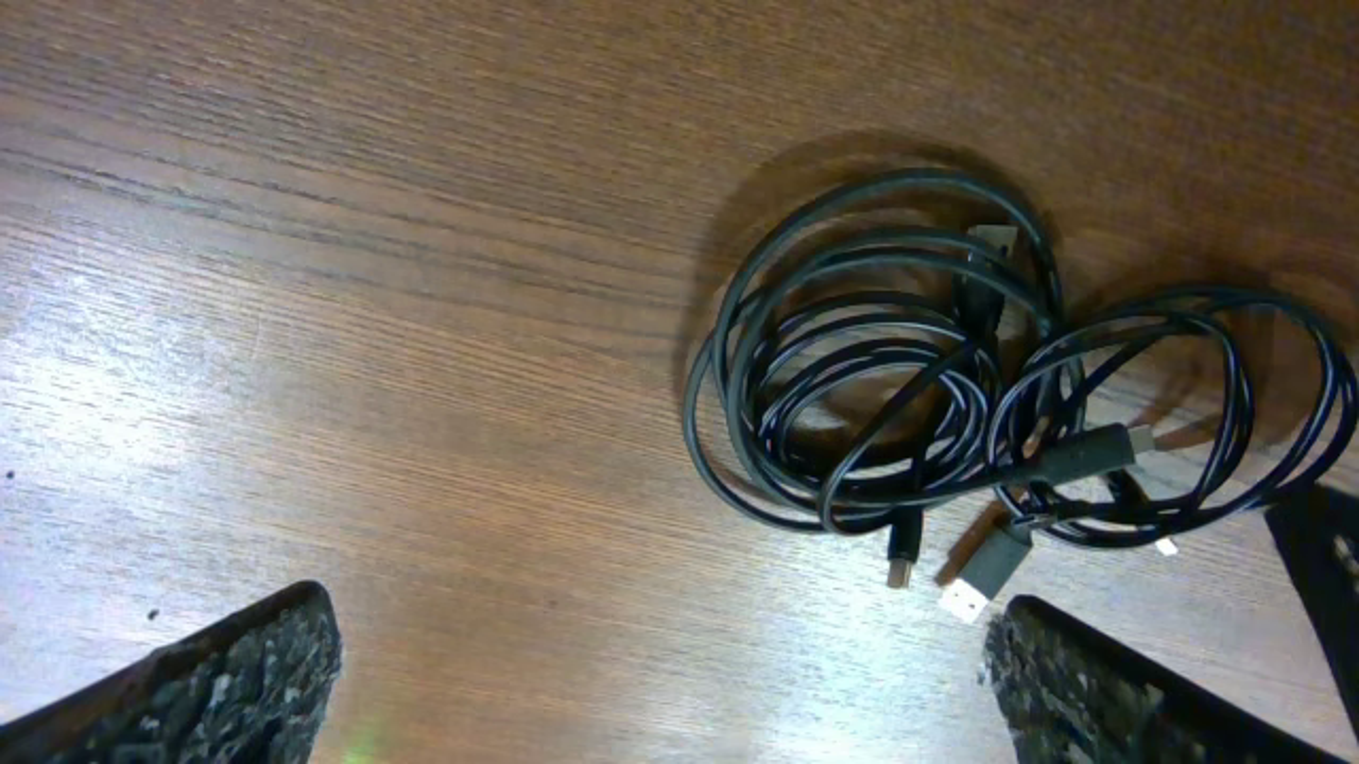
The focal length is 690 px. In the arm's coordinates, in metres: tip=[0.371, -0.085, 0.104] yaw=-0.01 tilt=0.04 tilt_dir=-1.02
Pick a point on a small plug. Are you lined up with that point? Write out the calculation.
Small plug: at (907, 527)
Spot straight below the gripper: (671, 314)
Error right in the image ≈ 0.071 m
Error up in the image ≈ -0.060 m
Image right, in the arm's axes = (cos(yaw), sin(yaw)) = (cos(-0.01), sin(-0.01)) = (1.000, -0.010)
Image up, in the arm's axes = (-sin(yaw), cos(yaw)) = (0.010, 1.000)
Move = error right * image right + error up * image up = 0.071 * (1.000, -0.010) + (-0.060) * (0.010, 1.000) = (0.070, -0.061) m
New position = tip + move = (0.371, -0.085) + (0.070, -0.061) = (0.441, -0.146) m
Distance to move = sqrt(0.070^2 + (-0.061)^2) = 0.093 m
Lined up (within 0.02 m)? 0.093 >= 0.02, so no
